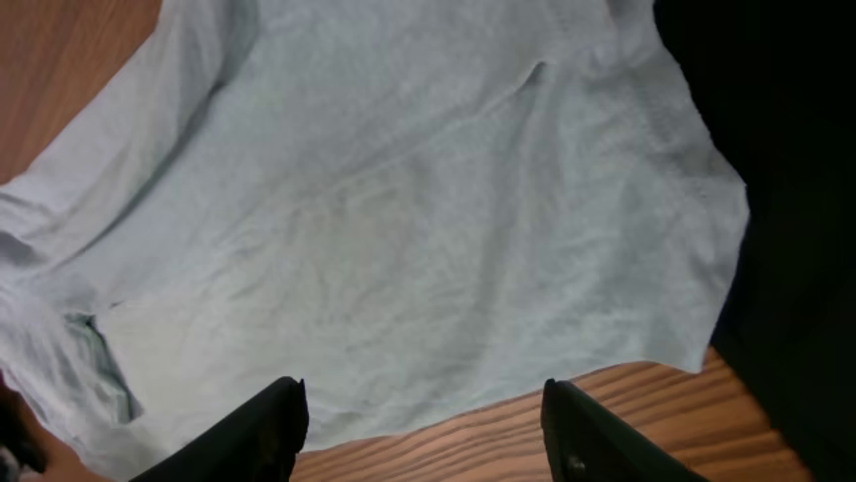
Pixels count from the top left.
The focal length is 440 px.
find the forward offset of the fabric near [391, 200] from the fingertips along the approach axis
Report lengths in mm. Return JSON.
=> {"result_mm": 144}
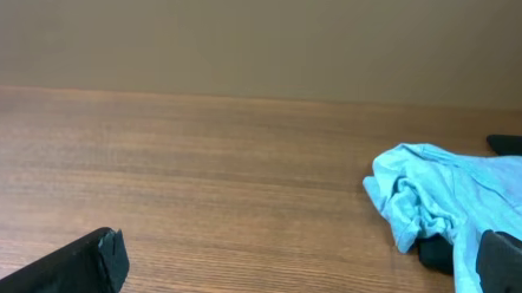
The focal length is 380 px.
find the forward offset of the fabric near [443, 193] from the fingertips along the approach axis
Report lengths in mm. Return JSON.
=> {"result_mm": 236}
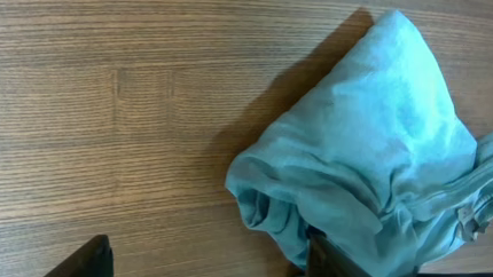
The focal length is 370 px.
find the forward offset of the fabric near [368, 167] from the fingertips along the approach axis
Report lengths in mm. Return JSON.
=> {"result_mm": 167}
